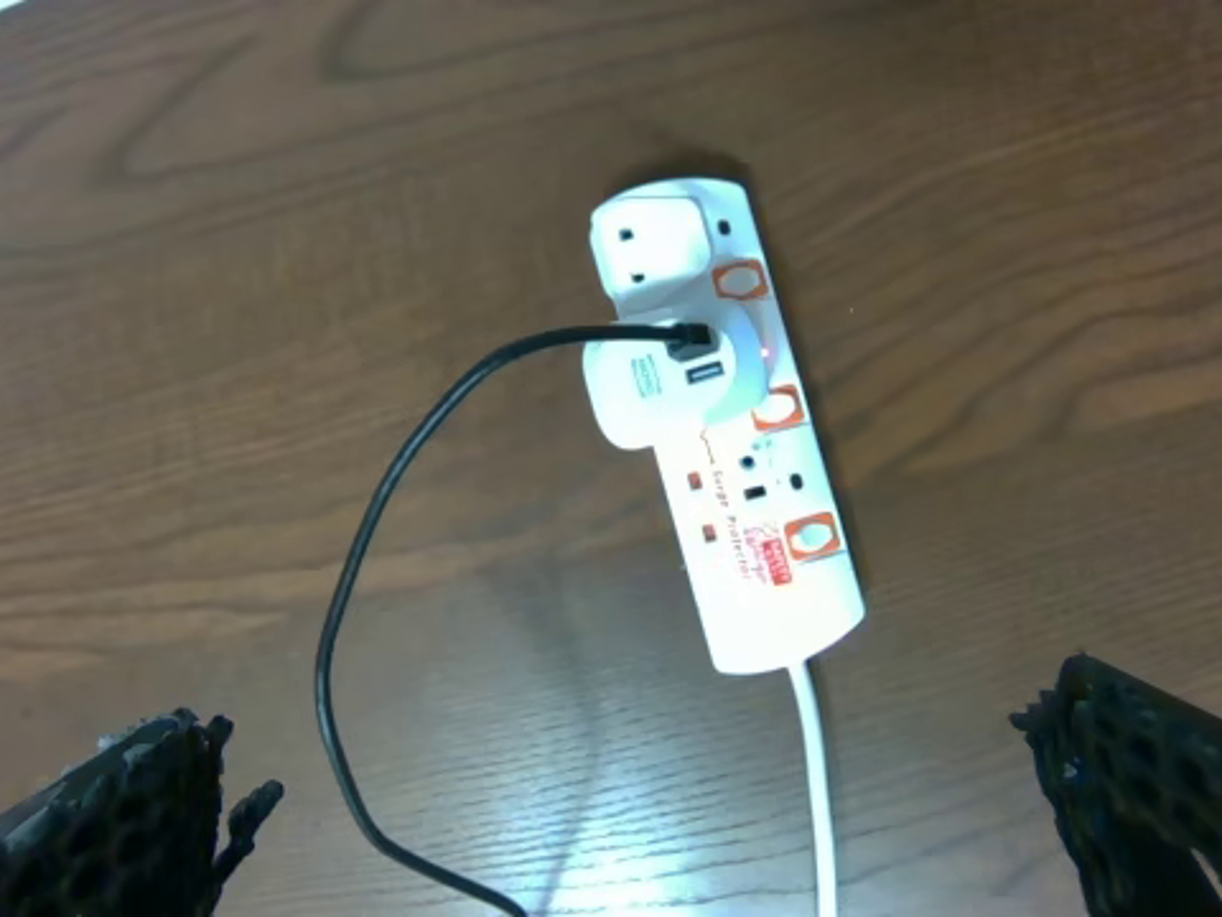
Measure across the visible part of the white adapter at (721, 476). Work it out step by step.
True span ≈ 20.7 cm
Endpoints: (638, 187), (777, 669)
Apparent span = sqrt((777 - 638)^2 + (669 - 187)^2) = 502 px
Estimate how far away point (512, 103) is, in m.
0.384
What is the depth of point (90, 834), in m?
0.075
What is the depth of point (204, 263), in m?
0.414
